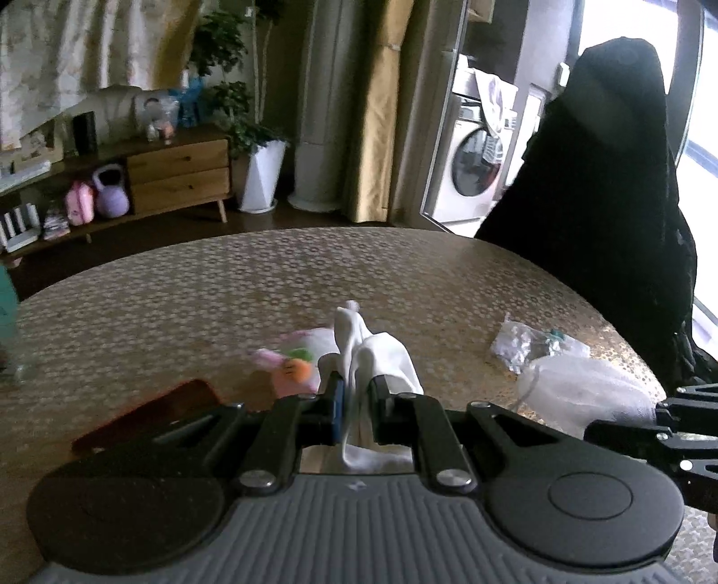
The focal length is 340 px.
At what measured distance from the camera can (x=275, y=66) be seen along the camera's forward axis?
1381mm

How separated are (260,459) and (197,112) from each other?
74.66 inches

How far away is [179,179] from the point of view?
1.341 meters

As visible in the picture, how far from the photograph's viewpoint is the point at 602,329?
1.860 feet

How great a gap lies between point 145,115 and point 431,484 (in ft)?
5.972

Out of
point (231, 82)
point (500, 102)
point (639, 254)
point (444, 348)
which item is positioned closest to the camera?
point (444, 348)

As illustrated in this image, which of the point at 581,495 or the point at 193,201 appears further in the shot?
the point at 193,201

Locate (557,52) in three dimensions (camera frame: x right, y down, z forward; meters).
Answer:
(1.515, -1.857, 1.673)

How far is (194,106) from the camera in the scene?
1.406 meters

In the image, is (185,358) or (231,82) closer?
(185,358)

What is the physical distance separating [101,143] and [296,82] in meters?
1.093

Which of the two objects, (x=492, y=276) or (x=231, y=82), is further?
(x=231, y=82)

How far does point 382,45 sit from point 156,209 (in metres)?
1.297

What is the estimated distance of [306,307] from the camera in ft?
1.671

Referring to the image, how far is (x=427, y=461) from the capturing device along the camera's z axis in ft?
0.211

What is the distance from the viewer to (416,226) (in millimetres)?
1823

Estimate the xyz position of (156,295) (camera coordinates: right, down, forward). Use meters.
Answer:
(-0.328, -0.006, 0.482)

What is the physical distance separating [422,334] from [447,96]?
1.379 meters

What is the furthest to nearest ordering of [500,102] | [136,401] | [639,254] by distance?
[500,102], [639,254], [136,401]

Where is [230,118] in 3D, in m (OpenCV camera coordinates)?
(-0.627, -0.897, 1.419)

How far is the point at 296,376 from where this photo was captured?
12.39 inches

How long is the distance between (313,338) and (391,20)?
60.38 inches

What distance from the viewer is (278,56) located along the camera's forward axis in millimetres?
1349
